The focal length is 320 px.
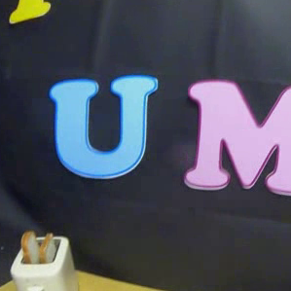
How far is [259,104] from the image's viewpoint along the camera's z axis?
73.9cm

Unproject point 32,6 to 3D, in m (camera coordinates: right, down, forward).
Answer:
(-0.419, -0.571, 0.977)

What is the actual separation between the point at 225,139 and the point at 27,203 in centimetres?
68.4

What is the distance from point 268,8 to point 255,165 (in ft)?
1.562

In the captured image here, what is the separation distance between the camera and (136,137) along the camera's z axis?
84.3cm

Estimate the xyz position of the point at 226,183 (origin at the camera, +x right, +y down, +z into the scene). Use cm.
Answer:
(20.1, 10.7, 77.5)

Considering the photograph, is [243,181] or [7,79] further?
[7,79]

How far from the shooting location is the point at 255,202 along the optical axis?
0.751m

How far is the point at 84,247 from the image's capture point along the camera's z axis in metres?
0.935

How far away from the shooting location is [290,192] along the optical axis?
28.38 inches

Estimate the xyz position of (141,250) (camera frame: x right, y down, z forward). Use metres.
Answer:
(-0.019, 0.338, 0.863)

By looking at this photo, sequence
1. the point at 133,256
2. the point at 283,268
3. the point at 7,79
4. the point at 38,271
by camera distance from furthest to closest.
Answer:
the point at 7,79
the point at 133,256
the point at 283,268
the point at 38,271

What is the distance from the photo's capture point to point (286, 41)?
0.703 m

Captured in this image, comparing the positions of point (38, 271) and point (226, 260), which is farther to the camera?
point (226, 260)

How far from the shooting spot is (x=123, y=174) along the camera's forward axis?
86.6cm

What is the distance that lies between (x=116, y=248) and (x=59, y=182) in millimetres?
283

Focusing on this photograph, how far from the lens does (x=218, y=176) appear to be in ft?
2.563

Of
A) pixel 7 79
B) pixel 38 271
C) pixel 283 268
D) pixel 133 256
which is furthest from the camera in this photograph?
pixel 7 79

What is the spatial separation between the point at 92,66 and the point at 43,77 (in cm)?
17.6

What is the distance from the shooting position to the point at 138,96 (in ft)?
2.735

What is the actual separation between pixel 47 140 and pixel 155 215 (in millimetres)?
418

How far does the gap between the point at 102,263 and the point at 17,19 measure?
99.6 centimetres
